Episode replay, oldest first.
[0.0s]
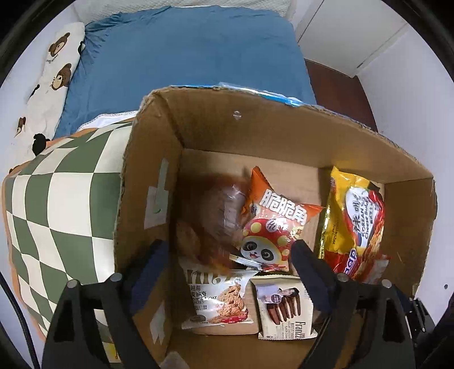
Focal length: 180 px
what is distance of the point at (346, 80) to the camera Its depth is about 47.4 inches.
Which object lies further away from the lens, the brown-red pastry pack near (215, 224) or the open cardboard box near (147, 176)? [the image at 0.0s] The brown-red pastry pack, by depth.
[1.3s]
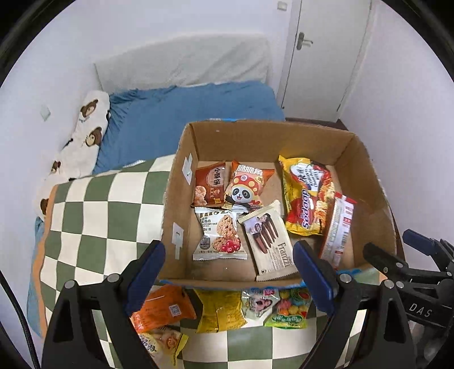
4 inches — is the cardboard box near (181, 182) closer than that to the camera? Nope
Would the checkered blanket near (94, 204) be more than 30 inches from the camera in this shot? Nope
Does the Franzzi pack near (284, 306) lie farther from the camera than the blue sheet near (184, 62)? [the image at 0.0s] Nope
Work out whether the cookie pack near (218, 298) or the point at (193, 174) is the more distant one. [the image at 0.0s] The more distant is the point at (193, 174).
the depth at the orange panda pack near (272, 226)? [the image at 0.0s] It's about 5.5 inches away.
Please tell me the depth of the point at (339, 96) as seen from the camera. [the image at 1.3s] Roughly 54.8 inches.
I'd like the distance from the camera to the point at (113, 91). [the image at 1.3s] About 43.6 inches.
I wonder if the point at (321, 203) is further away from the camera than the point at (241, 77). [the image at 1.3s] Nope
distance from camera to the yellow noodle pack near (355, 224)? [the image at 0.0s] I'd say 5.9 inches.
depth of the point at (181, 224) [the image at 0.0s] 6.0 inches.
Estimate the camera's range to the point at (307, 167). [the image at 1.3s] The camera is 12.2 inches from the point at (307, 167).
